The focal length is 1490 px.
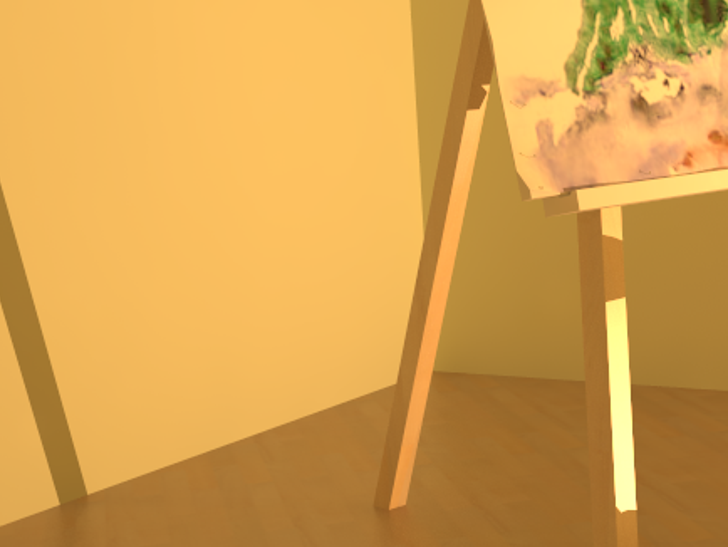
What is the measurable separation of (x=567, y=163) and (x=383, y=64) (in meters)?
2.34

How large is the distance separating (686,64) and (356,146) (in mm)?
2037

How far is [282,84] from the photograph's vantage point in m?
4.08

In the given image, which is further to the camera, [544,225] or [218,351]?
[544,225]

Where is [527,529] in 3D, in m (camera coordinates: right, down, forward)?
(0.33, 0.52, 2.99)

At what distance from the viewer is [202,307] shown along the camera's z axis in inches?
151

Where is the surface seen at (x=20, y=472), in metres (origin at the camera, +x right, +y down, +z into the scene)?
(-0.76, 0.44, 3.33)

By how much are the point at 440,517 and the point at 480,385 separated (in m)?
1.36

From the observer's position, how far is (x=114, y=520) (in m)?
3.26

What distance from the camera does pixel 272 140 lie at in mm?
4043

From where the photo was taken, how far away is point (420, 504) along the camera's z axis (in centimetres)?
323

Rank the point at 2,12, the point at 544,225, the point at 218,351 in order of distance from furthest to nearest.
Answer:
the point at 544,225 > the point at 218,351 > the point at 2,12

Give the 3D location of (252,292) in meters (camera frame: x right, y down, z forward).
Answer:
(-0.30, 0.05, 3.98)

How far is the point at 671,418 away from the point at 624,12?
1773 millimetres

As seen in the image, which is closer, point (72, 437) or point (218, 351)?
point (72, 437)

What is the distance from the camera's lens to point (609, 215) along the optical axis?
2.31m

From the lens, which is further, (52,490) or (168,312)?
(168,312)

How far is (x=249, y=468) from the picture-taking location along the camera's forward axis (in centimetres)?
364

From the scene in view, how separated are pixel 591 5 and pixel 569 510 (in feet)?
4.02

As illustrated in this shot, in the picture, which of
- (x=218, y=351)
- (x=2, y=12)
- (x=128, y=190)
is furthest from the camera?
(x=218, y=351)

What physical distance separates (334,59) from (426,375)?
144 cm

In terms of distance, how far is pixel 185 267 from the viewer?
377cm

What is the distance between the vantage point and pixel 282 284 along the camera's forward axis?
4.09 m
